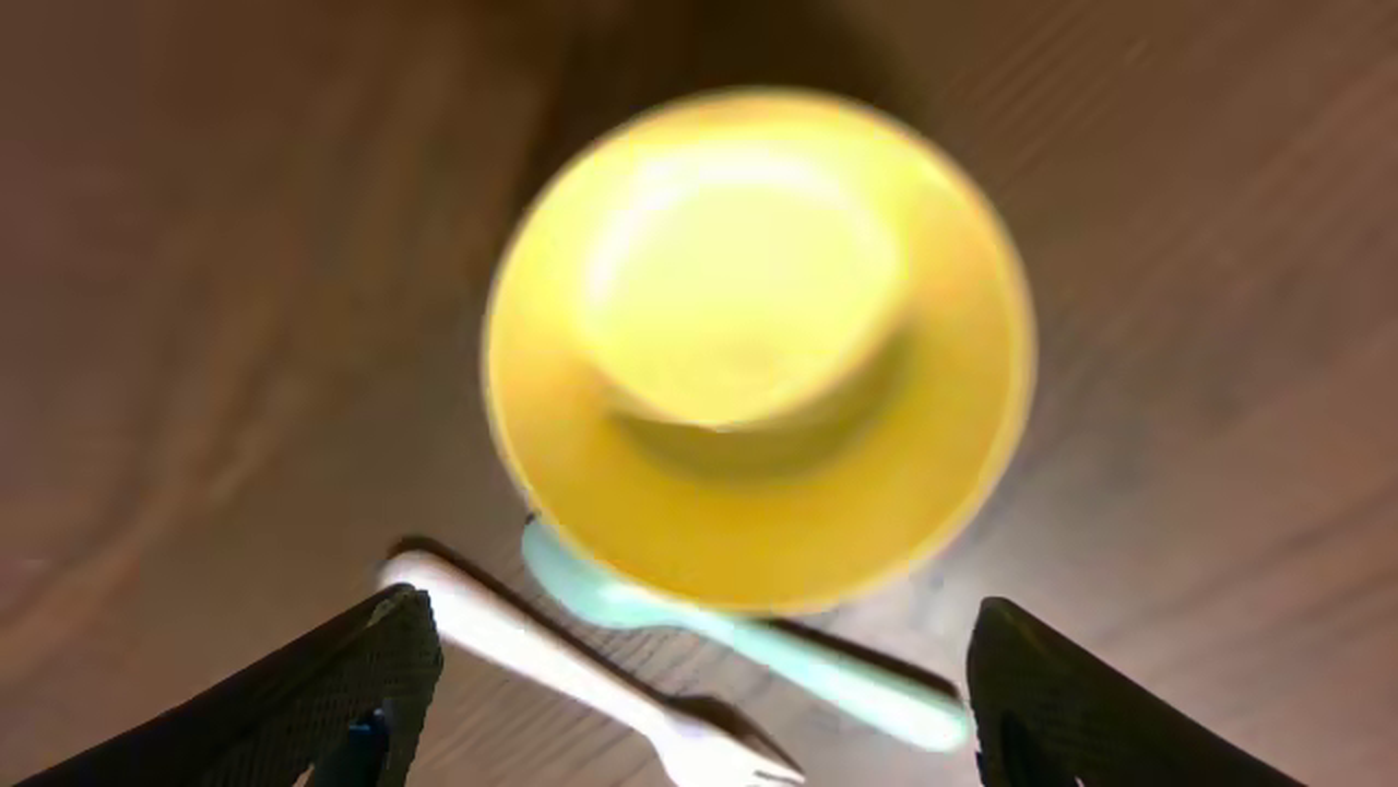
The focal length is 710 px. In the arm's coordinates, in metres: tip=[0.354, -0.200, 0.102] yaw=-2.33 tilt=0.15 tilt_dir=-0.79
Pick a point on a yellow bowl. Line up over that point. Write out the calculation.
Yellow bowl: pixel (754, 329)
Going straight down, the gripper lands at: (692, 408)
Error right in the picture ≈ 0.017 m
Error up in the picture ≈ 0.023 m
Picture right, in the arm's axes = (cos(yaw), sin(yaw)) = (cos(-2.33), sin(-2.33)) = (-0.688, -0.725)
Picture up, in the arm's axes = (-sin(yaw), cos(yaw)) = (0.725, -0.688)
Move = error right × picture right + error up × picture up = 0.017 × (-0.688, -0.725) + 0.023 × (0.725, -0.688) = (0.005, -0.028) m
Goal = tip + move = (0.354, -0.200) + (0.005, -0.028) = (0.359, -0.228) m
Length of the move = √(0.005² + (-0.028)²) = 0.028 m
Lined up to begin with (within 0.02 m)? 0.028 ≥ 0.02, so no
